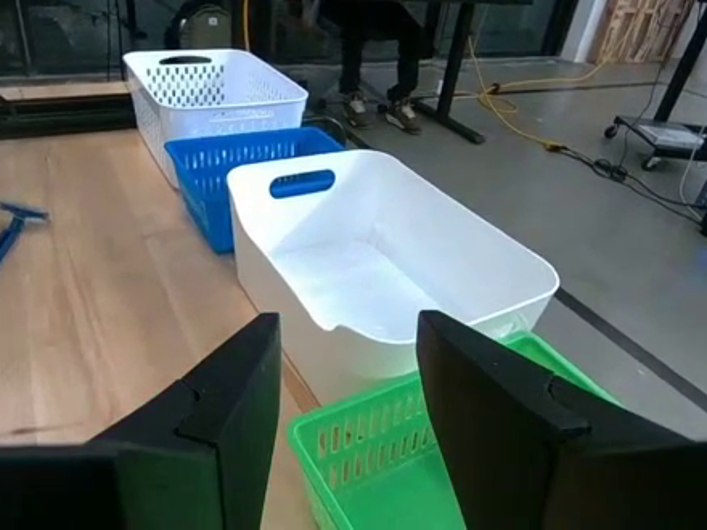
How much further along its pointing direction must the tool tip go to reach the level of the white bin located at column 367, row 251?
31.0 cm
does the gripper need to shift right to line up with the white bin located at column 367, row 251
Yes
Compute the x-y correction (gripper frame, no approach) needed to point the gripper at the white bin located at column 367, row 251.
Right: 3.8 cm, down: 10.5 cm
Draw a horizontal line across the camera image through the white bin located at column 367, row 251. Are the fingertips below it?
Yes
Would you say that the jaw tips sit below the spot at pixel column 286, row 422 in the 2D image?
No
